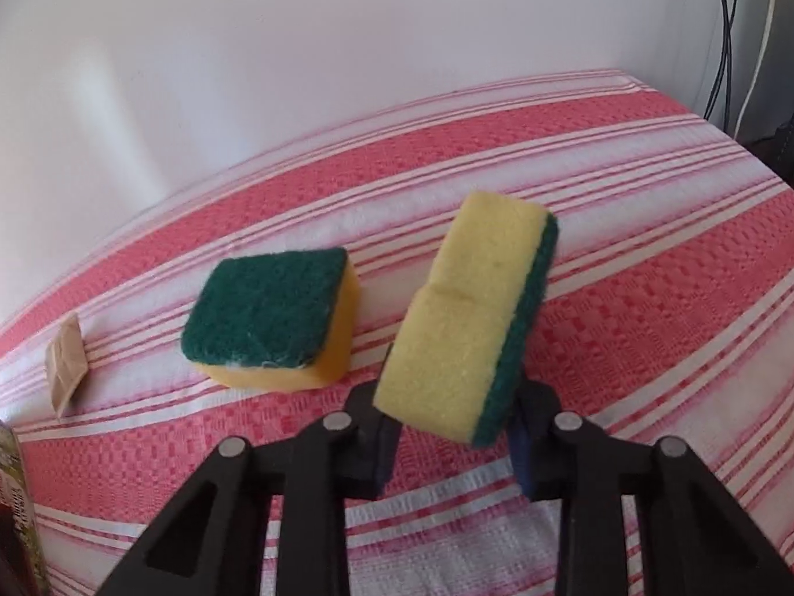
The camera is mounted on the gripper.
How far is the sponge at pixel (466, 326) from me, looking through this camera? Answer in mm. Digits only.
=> 74
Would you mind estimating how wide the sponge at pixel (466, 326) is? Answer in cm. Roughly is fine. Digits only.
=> 3
